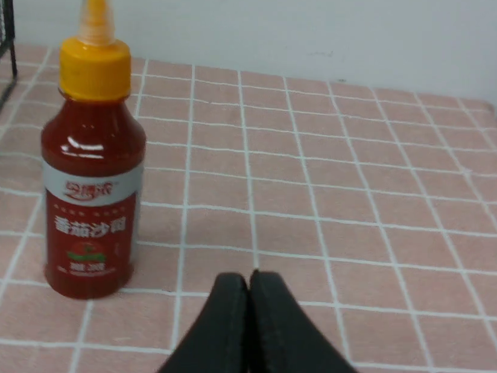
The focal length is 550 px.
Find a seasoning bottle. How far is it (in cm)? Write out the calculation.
Location: (91, 137)
Endpoints: (41, 141), (145, 138)
Size in pixels = sqrt((145 - 41)**2 + (141 - 138)**2) = 104 px
Physical size ~ 5.5 cm
Depth = focal length * physical size / size in pixels = 550 * 5.5 / 104 = 29.1 cm
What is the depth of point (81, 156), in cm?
28.5
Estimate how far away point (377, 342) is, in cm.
35.3
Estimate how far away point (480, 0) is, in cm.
57.2
